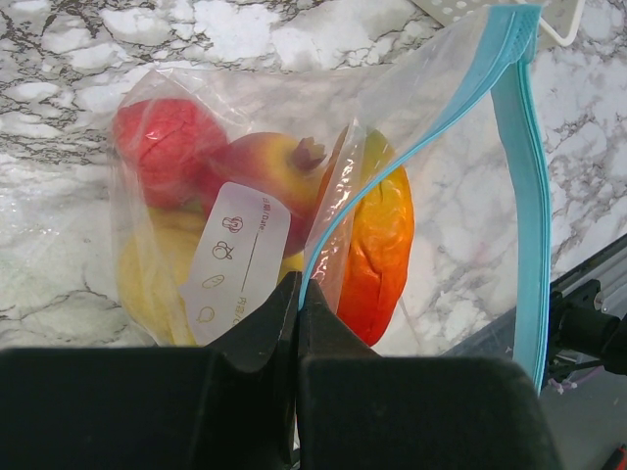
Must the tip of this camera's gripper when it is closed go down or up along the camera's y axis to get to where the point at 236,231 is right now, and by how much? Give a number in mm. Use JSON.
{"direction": "up", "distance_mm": 22}

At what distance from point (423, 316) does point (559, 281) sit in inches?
10.68

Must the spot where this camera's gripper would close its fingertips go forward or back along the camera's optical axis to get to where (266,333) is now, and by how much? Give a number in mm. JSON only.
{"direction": "back", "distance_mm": 61}

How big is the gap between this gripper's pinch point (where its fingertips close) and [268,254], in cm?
2.8

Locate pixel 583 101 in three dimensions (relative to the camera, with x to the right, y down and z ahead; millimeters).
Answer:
(366, -190, 520)

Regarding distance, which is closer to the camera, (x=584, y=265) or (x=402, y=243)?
(x=402, y=243)

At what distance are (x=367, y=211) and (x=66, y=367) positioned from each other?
0.143 metres

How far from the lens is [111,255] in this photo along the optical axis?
0.850 ft

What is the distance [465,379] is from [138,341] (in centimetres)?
28.8

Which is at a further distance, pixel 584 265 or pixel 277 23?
pixel 584 265

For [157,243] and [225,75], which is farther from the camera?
[225,75]

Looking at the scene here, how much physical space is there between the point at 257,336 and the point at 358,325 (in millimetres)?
100

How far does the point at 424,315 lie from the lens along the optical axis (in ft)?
1.375

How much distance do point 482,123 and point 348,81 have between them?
0.182m

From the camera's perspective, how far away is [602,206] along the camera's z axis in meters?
0.585

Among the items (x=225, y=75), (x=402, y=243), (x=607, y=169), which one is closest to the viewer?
(x=402, y=243)

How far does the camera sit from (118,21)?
9.57 inches

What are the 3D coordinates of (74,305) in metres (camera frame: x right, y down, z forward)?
(-0.160, 0.043, 0.252)

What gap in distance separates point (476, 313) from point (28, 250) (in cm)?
44.6

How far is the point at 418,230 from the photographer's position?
15.63 inches

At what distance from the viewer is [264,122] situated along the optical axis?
30.0 cm

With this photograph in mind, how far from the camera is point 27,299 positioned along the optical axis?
0.239 meters

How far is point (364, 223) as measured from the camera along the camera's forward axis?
6.50 inches

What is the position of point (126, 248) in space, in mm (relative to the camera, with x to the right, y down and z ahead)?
(-127, 6, 256)

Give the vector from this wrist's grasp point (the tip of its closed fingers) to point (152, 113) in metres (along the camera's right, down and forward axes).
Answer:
(-0.088, -0.091, 0.069)

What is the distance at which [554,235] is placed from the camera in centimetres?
52.8

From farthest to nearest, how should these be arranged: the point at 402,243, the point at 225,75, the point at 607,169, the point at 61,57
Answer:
the point at 607,169 → the point at 225,75 → the point at 61,57 → the point at 402,243
